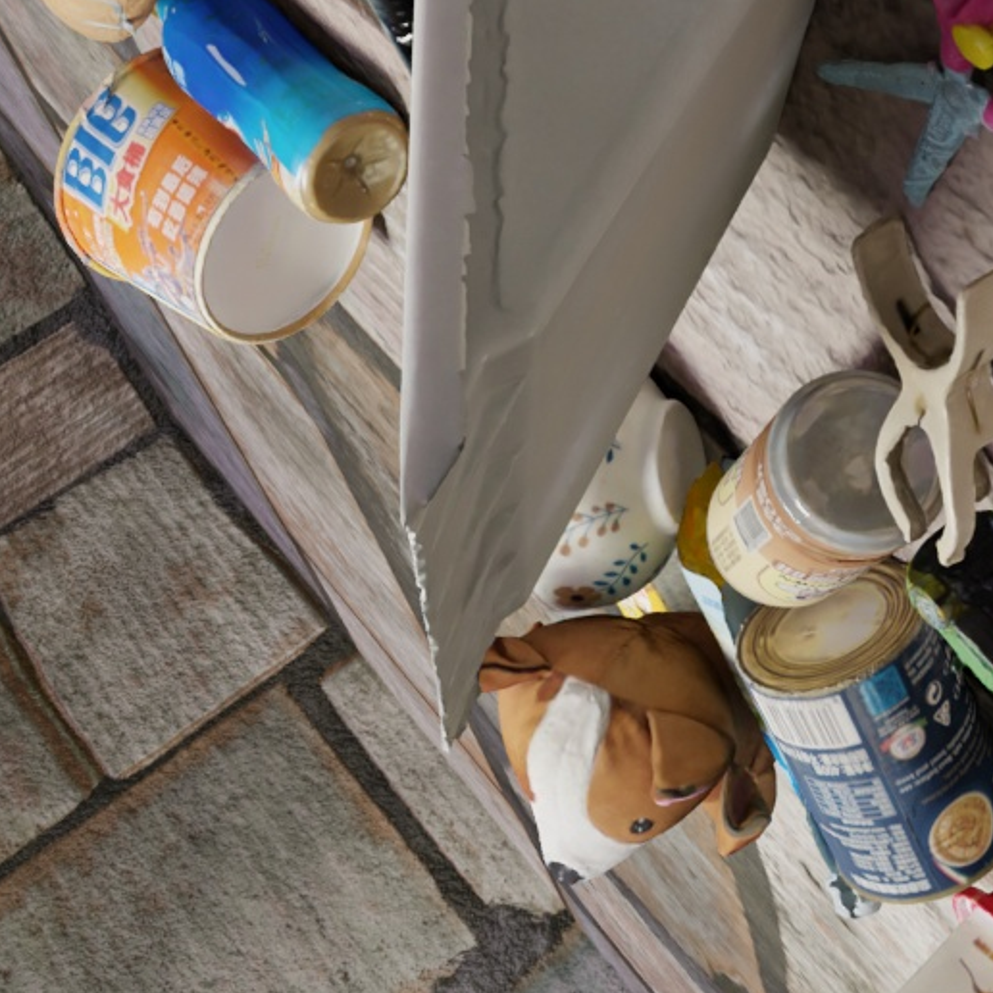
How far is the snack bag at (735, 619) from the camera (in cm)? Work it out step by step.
Opposite edges: (694, 480), (849, 920)
Physical size ≈ 19.4 cm
Apparent size = √((849 − 694)² + (920 − 480)²) = 467 px
Focal length ≈ 1770 px
Depth = focal length × physical size / apparent size = 1770 × 19.4 / 467 = 73.5 cm
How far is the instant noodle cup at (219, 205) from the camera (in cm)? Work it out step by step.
Opposite edges: (77, 113), (323, 315)
Physical size ≈ 17.6 cm
Apparent size = √((323 − 77)² + (315 − 113)²) = 318 px
Depth = focal length × physical size / apparent size = 1770 × 17.6 / 318 = 98.0 cm
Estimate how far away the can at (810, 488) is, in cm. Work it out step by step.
Opposite edges: (712, 558), (927, 440)
Physical size ≈ 8.2 cm
Apparent size = √((927 − 712)² + (558 − 440)²) = 245 px
Depth = focal length × physical size / apparent size = 1770 × 8.2 / 245 = 59.2 cm
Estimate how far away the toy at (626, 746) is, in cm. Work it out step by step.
Opposite edges: (637, 617), (726, 855)
Physical size ≈ 10.9 cm
Apparent size = √((726 − 637)² + (855 − 617)²) = 254 px
Depth = focal length × physical size / apparent size = 1770 × 10.9 / 254 = 76.0 cm
